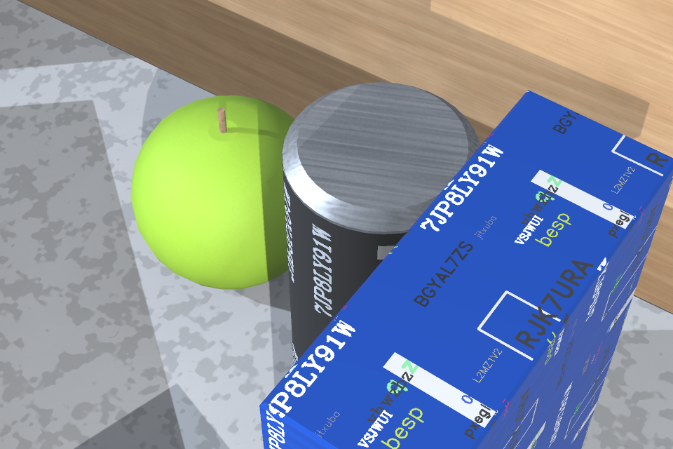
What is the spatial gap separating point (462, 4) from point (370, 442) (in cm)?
72.7

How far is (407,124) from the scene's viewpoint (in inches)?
12.42

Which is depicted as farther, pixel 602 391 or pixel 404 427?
pixel 602 391

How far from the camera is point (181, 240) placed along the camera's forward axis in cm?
40.5

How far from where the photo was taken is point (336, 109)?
319 mm

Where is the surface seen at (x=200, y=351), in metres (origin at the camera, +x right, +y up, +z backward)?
(-0.049, -0.046, -0.429)

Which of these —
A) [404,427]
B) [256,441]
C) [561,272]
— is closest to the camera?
[404,427]

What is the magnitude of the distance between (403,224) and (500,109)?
67.0 centimetres

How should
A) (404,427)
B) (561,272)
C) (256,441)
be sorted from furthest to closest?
(256,441), (561,272), (404,427)

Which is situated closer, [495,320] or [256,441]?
[495,320]

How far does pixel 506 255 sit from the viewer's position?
229 millimetres

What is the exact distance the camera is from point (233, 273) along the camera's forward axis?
0.413 meters

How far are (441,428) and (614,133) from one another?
80 mm

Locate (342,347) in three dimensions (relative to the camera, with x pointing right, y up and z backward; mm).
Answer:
(1, -22, -216)

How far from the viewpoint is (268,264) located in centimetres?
41.4

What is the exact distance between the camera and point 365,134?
0.313 meters

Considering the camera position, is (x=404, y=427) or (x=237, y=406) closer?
(x=404, y=427)

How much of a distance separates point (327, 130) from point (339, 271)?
3.7 centimetres

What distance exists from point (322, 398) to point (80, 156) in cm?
30.2

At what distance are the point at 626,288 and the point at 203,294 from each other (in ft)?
0.695

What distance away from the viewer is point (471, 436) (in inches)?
8.06

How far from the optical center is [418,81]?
3.230 ft

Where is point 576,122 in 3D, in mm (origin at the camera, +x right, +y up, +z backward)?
(51, 22, -251)
